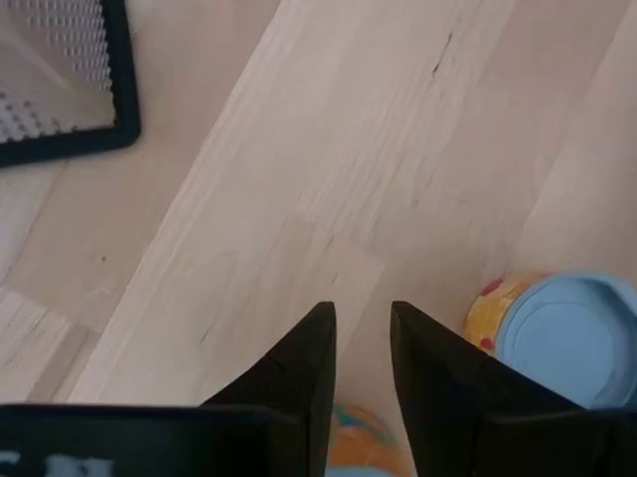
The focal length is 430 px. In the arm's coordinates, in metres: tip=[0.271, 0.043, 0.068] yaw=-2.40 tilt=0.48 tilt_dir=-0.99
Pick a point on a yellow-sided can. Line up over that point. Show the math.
Yellow-sided can: at (569, 341)
Going straight down, the gripper lands at: (330, 309)
Error right in the image: about 0.088 m
Error up in the image: about -0.012 m
Image right, in the arm's axes = (cos(yaw), sin(yaw)) = (cos(-2.40), sin(-2.40)) = (-0.737, -0.675)
Image up, in the arm's axes = (-sin(yaw), cos(yaw)) = (0.675, -0.737)
Move = error right * image right + error up * image up = 0.088 * (-0.737, -0.675) + (-0.012) * (0.675, -0.737) = (-0.073, -0.051) m
New position = tip + move = (0.271, 0.043) + (-0.073, -0.051) = (0.198, -0.008) m
Length of the move = sqrt((-0.073)^2 + (-0.051)^2) = 0.089 m
Lined up to begin with (within 0.02 m)? 0.089 >= 0.02, so no
